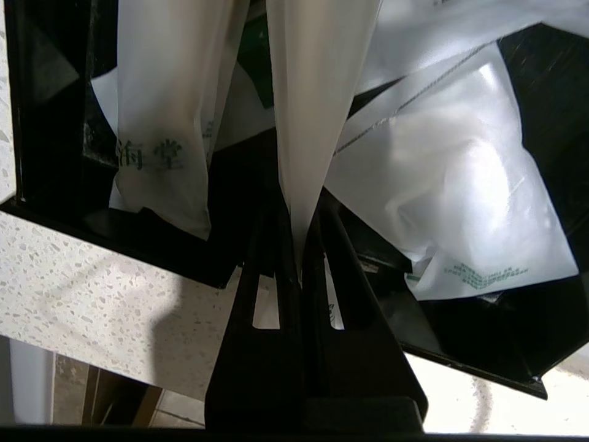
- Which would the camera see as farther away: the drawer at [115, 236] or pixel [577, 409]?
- I think pixel [577, 409].
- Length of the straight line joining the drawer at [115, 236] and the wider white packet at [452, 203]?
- approx 11.7 cm
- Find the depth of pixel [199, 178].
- The depth is 13.0 cm.
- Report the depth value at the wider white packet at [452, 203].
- Estimated at 13.7 cm.
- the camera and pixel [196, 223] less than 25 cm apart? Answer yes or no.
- yes
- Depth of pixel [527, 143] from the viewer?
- Close to 14.7 cm.
